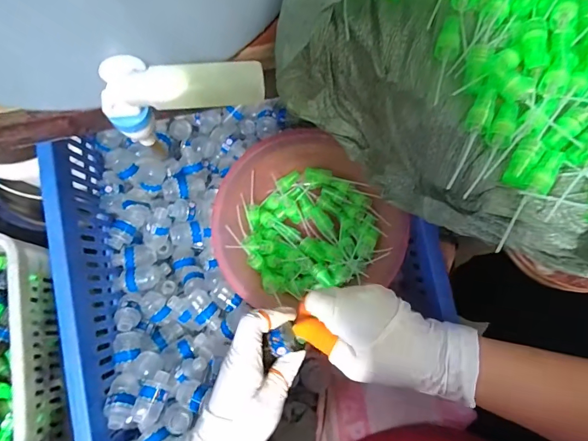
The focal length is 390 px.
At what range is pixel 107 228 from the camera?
1.787ft

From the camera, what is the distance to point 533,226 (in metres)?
0.279

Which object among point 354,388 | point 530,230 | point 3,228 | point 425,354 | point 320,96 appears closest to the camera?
point 530,230

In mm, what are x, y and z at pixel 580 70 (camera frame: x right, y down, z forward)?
(228, -119, 301)

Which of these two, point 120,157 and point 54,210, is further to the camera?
point 120,157

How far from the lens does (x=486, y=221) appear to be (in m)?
0.292

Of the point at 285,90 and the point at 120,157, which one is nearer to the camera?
the point at 285,90

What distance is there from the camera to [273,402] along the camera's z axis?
0.326 meters

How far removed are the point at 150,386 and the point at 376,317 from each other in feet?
0.957

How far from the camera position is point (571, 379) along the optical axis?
1.164 ft

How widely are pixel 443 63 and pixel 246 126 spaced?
14.45 inches

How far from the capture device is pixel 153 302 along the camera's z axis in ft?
1.754

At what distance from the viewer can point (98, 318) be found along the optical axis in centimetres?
48.1

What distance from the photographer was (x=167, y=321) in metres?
0.522

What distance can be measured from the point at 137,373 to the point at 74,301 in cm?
11.0

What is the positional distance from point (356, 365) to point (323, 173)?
28.8 centimetres

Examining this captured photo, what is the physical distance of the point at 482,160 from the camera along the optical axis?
0.299 m

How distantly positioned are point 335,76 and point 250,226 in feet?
0.785

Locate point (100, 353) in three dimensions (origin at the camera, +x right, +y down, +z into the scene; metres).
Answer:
(-0.233, 0.161, 0.478)

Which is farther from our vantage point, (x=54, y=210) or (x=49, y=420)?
(x=49, y=420)

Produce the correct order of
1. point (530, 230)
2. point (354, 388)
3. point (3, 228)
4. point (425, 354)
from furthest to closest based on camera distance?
point (3, 228), point (354, 388), point (425, 354), point (530, 230)

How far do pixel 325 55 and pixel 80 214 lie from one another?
0.354 meters

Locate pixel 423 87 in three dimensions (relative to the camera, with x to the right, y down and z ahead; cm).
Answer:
(10.9, -11.2, 32.2)
